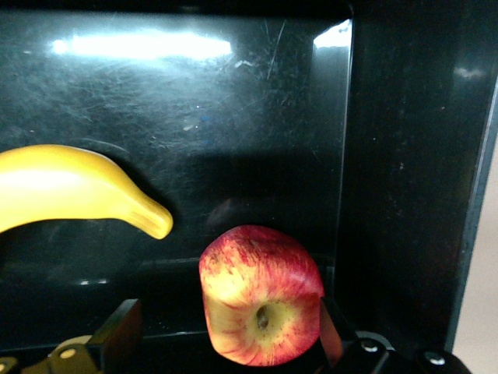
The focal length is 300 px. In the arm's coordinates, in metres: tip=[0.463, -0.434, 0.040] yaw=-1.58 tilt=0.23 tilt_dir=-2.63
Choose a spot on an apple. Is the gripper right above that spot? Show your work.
Apple: pixel (261, 296)
Spot straight below the gripper: (232, 304)
Error right in the picture ≈ 0.014 m
Error up in the picture ≈ 0.013 m
Picture right, in the arm's axes = (cos(yaw), sin(yaw)) = (cos(-1.58), sin(-1.58)) = (-0.009, -1.000)
Picture up, in the arm's axes = (-sin(yaw), cos(yaw)) = (1.000, -0.009)
Move = error right × picture right + error up × picture up = 0.014 × (-0.009, -1.000) + 0.013 × (1.000, -0.009) = (0.013, -0.014) m
New position = tip + move = (0.463, -0.434) + (0.013, -0.014) = (0.476, -0.448) m
Length of the move = √(0.013² + (-0.014)²) = 0.019 m
Lined up (within 0.02 m)? 0.019 < 0.02, so yes
